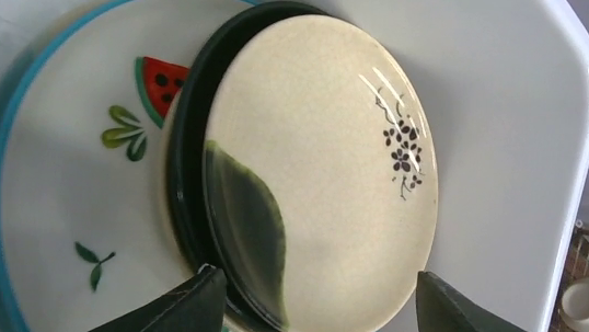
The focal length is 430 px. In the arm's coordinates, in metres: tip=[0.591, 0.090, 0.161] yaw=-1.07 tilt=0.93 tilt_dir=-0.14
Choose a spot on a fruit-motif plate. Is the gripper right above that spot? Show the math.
Fruit-motif plate: pixel (84, 253)
Going straight down, the gripper lands at: (268, 257)
Gap right in the picture ≈ -0.062 m
Gap up in the picture ≈ 0.007 m
Picture right, in the arm's axes = (cos(yaw), sin(yaw)) = (cos(-1.07), sin(-1.07)) = (0.480, -0.877)
Picture up, in the arm's axes = (-sin(yaw), cos(yaw)) = (0.877, 0.480)
Move = gap right × picture right + gap up × picture up = -0.062 × (0.480, -0.877) + 0.007 × (0.877, 0.480) = (-0.024, 0.058) m
Target = tip + move = (0.591, 0.090) + (-0.024, 0.058) = (0.567, 0.148) m
Distance to move = √((-0.024)² + 0.058²) = 0.063 m
Lined up (within 0.02 m)? 0.063 ≥ 0.02, so no
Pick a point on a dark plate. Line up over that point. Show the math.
Dark plate: pixel (184, 190)
Going straight down, the gripper lands at: (268, 257)
Gap right in the picture ≈ -0.033 m
Gap up in the picture ≈ 0.029 m
Picture right, in the arm's axes = (cos(yaw), sin(yaw)) = (cos(-1.07), sin(-1.07)) = (0.480, -0.877)
Picture up, in the arm's axes = (-sin(yaw), cos(yaw)) = (0.877, 0.480)
Move = gap right × picture right + gap up × picture up = -0.033 × (0.480, -0.877) + 0.029 × (0.877, 0.480) = (0.010, 0.043) m
Target = tip + move = (0.591, 0.090) + (0.010, 0.043) = (0.601, 0.133) m
Distance to move = √(0.010² + 0.043²) = 0.044 m
Already lined up (within 0.02 m)? 0.044 ≥ 0.02, so no
